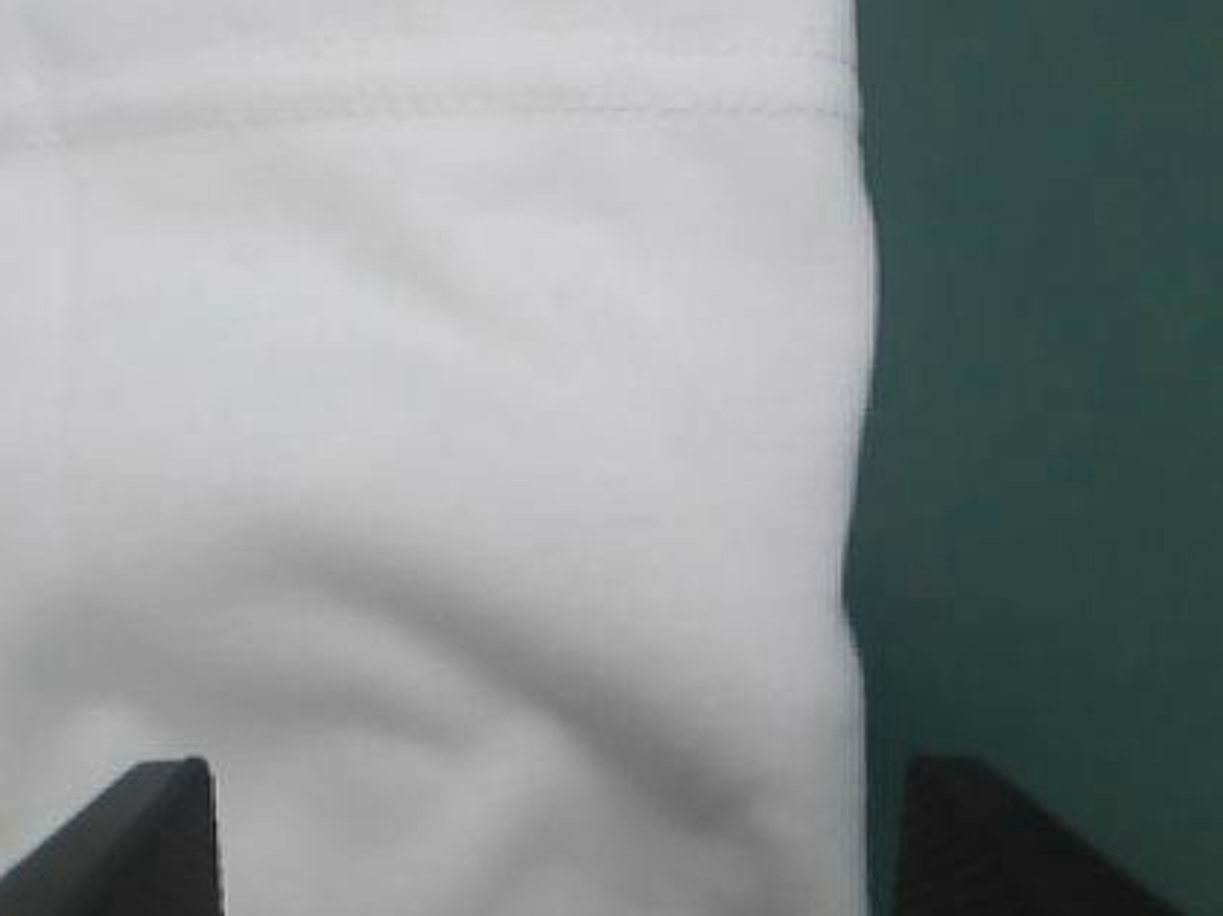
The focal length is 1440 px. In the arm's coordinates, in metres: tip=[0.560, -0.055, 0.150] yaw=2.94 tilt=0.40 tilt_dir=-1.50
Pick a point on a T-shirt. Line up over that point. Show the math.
T-shirt: at (334, 497)
Where the gripper would land: (596, 743)
Gap right in the picture ≈ -0.035 m
Gap up in the picture ≈ 0.031 m
Picture right, in the arm's axes = (cos(yaw), sin(yaw)) = (cos(2.94), sin(2.94)) = (-0.980, 0.200)
Picture up, in the arm's axes = (-sin(yaw), cos(yaw)) = (-0.200, -0.980)
Move = gap right × picture right + gap up × picture up = -0.035 × (-0.980, 0.200) + 0.031 × (-0.200, -0.980) = (0.028, -0.037) m
Goal = tip + move = (0.560, -0.055) + (0.028, -0.037) = (0.588, -0.092) m
Distance to move = √(0.028² + (-0.037)²) = 0.046 m
Lined up already (within 0.02 m)? 0.046 ≥ 0.02, so no
